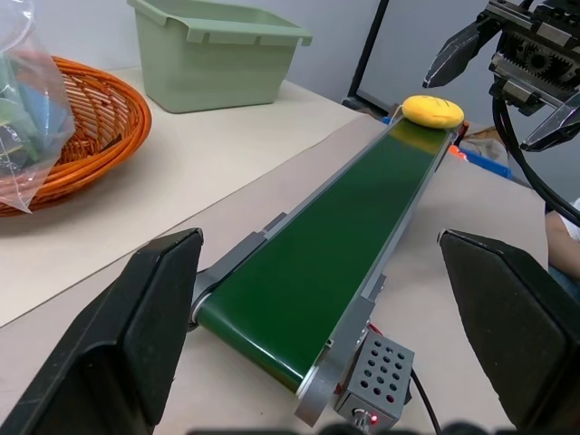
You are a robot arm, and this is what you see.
Depth reading at the spot at pixel 314,275 (mm)?
Answer: About 257 mm.
What's the distance between the spot at pixel 147,236 and the spot at pixel 65,62 (mm)?
Answer: About 260 mm.
Find the depth of the spot at pixel 120,150. In mm, please.
Answer: About 327 mm.
What's the as-the-crow-flies distance from the spot at pixel 33,271 to the spot at pixel 139,413 (mm)?
Answer: About 273 mm.
The spot at pixel 33,271 — depth (mm)?
Answer: About 276 mm.
